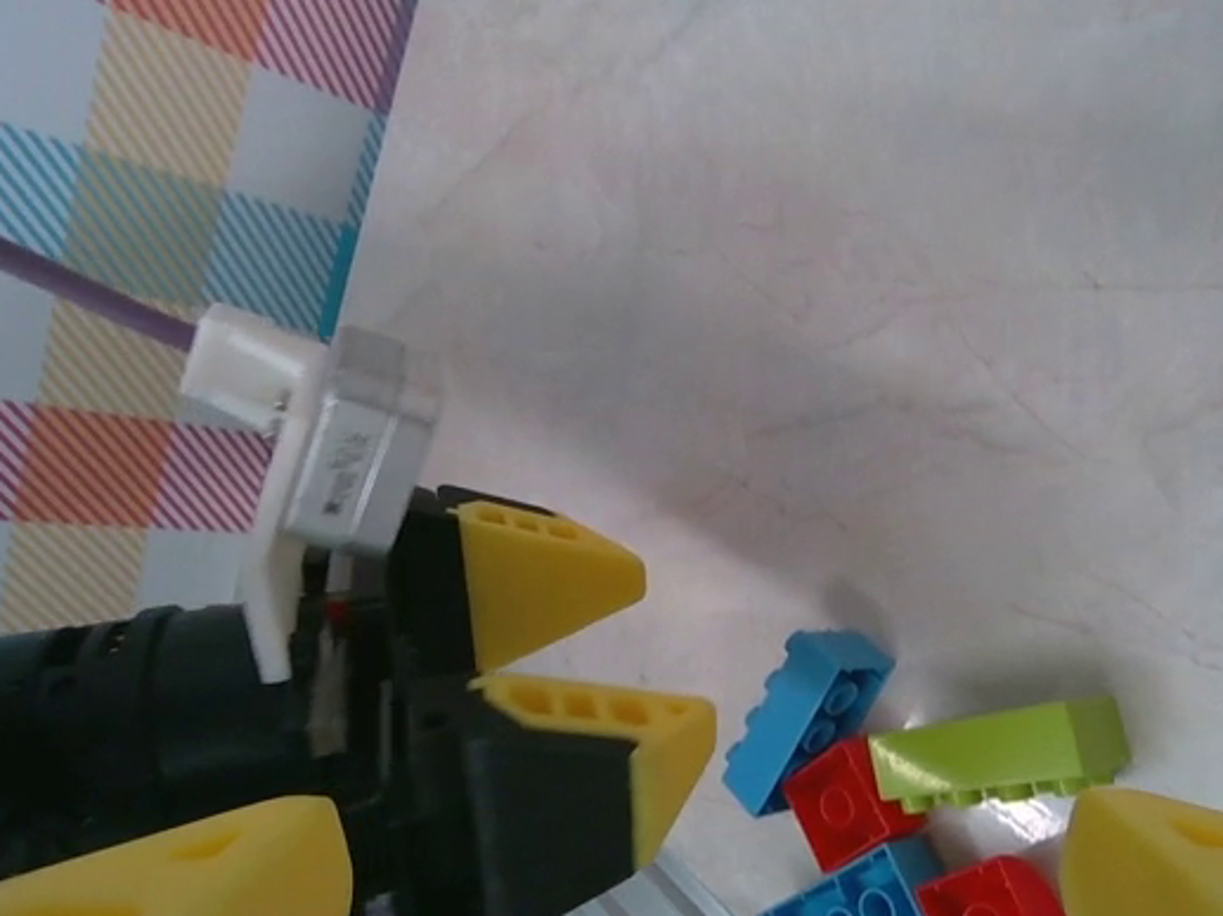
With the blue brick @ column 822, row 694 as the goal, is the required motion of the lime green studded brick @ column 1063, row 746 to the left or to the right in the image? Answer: Left.
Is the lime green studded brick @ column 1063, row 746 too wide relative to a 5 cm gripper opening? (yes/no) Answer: No.
